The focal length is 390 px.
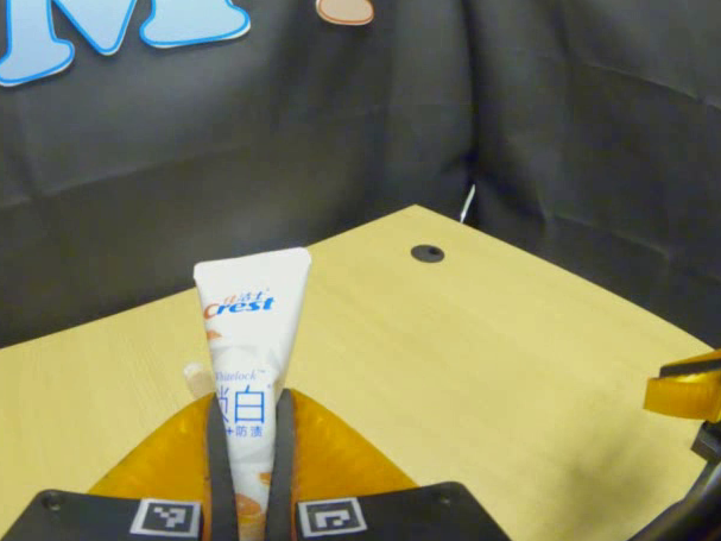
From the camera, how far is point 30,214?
38.0 cm

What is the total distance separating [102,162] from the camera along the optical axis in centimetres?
42.5

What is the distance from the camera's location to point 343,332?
1.538ft

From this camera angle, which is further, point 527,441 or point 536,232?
point 536,232

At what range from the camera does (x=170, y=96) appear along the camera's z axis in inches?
17.68

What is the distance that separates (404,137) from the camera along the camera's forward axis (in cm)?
78.9

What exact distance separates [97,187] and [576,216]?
885mm

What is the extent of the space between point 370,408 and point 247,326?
0.272 meters

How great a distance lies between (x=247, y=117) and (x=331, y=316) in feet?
1.242

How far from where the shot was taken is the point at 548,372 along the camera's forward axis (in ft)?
1.318

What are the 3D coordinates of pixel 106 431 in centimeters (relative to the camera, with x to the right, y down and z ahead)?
(-23.8, 19.7, 29.1)

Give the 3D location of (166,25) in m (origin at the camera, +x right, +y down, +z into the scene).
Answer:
(-0.260, -0.415, 0.397)

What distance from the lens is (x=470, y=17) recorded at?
70.1cm

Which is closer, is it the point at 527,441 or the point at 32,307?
the point at 527,441

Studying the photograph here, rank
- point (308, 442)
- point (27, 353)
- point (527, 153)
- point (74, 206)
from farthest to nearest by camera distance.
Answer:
point (527, 153)
point (74, 206)
point (27, 353)
point (308, 442)

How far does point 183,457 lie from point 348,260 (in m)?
0.544

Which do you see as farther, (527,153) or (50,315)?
(527,153)

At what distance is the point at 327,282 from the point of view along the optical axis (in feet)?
1.859

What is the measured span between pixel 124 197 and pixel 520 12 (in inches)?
35.15

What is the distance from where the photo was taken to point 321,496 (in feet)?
0.271

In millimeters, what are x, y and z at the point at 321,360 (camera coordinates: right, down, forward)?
(-40, 117, 423)

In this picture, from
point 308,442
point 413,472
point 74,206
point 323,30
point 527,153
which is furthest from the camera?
point 527,153

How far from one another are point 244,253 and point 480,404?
0.468 metres
